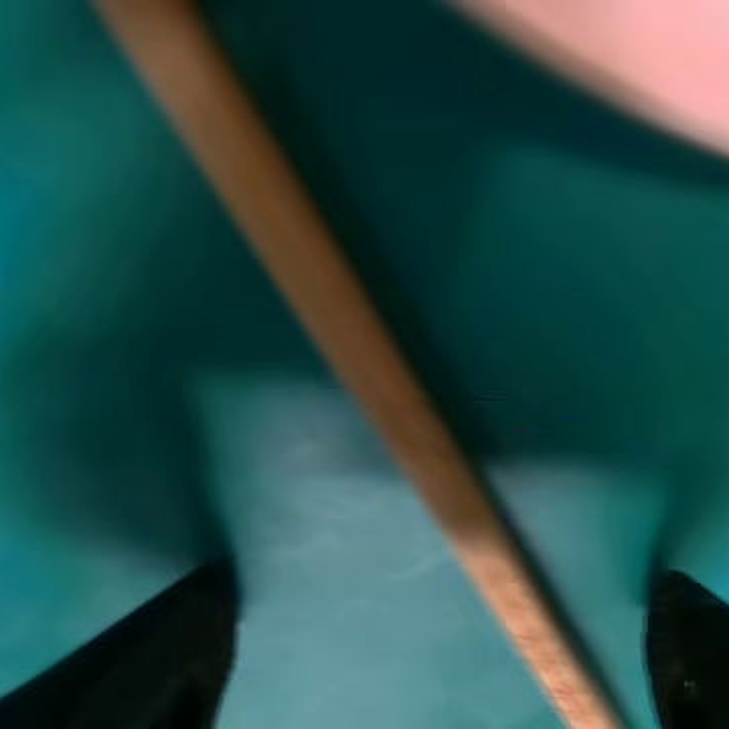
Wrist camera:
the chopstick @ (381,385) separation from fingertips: 1.3 inches
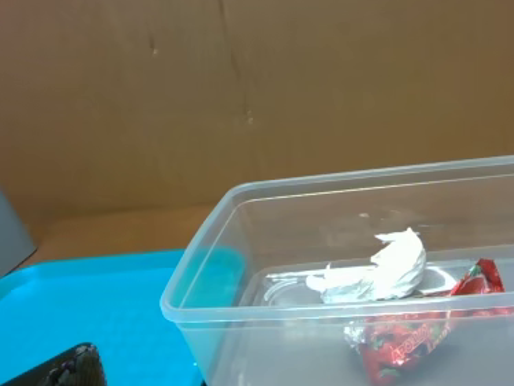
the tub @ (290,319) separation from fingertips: 6.1 inches
